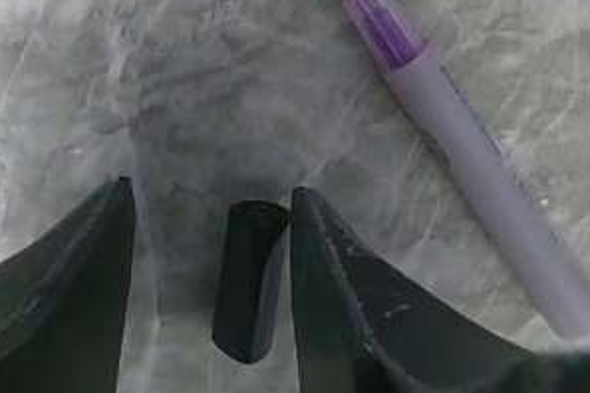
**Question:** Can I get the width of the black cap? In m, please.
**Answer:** 0.012 meters

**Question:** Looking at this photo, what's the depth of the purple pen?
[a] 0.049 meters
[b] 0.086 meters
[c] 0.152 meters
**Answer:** c

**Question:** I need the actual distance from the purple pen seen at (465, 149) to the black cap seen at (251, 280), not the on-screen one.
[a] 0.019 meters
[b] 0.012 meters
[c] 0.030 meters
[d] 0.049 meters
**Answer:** d

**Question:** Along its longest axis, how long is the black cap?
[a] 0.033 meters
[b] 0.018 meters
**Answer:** a

